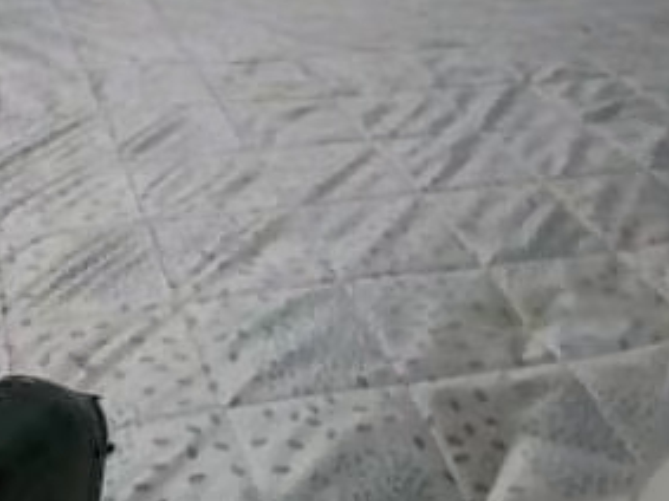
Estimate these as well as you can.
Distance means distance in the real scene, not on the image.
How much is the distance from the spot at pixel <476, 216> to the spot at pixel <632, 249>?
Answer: Approx. 10.7 centimetres
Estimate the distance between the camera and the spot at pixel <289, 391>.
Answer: Approx. 50.4 centimetres
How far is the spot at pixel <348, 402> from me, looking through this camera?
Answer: Approx. 49.6 centimetres
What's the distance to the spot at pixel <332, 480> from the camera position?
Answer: Approx. 44.9 centimetres
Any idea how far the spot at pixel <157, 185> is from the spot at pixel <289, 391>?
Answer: Approx. 24.9 centimetres
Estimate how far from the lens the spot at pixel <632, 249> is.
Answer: Approx. 64.1 centimetres
